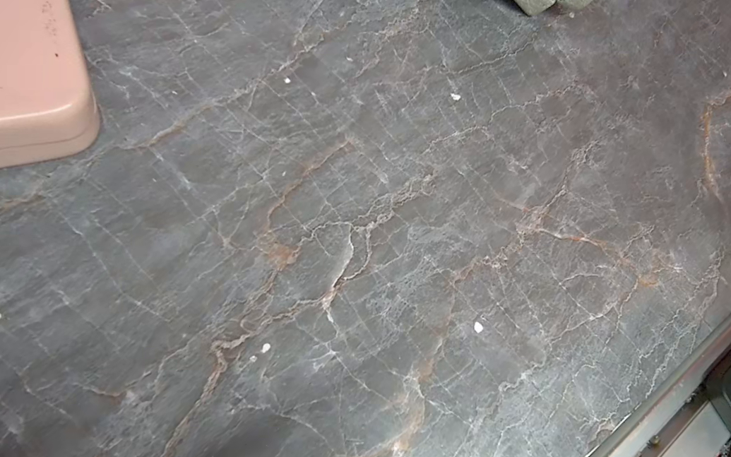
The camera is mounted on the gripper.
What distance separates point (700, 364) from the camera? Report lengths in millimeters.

262 mm, roughly.

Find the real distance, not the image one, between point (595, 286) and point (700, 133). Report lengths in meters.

It's about 0.165 m.

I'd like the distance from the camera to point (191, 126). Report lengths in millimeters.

Roughly 223 mm from the viewpoint.

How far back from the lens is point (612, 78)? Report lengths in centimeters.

That's 33.2 cm.

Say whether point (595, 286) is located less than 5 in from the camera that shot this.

No.

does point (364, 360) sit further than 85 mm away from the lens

Yes.

